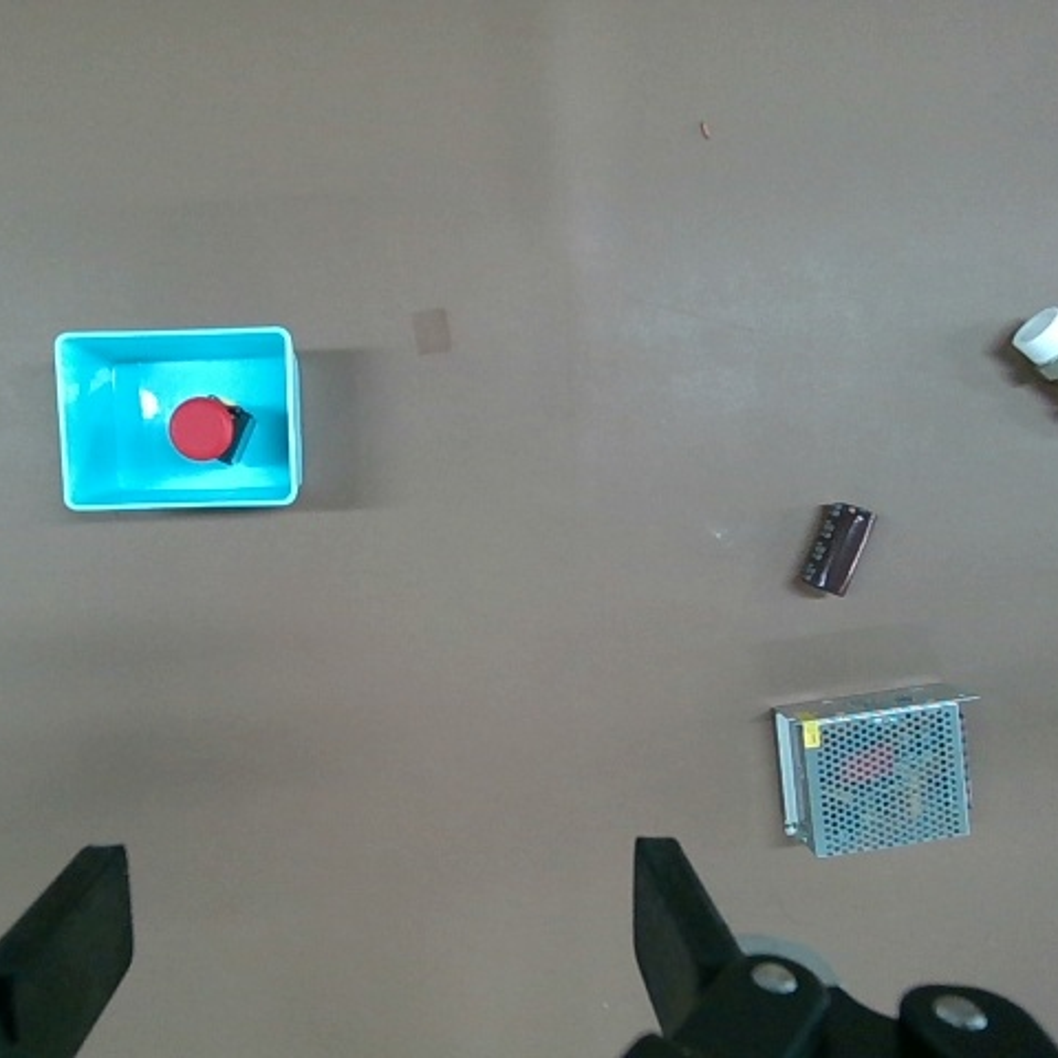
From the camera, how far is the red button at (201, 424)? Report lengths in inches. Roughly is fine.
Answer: About 20 inches
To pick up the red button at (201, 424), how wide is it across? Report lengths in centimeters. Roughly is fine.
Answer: About 4 centimeters
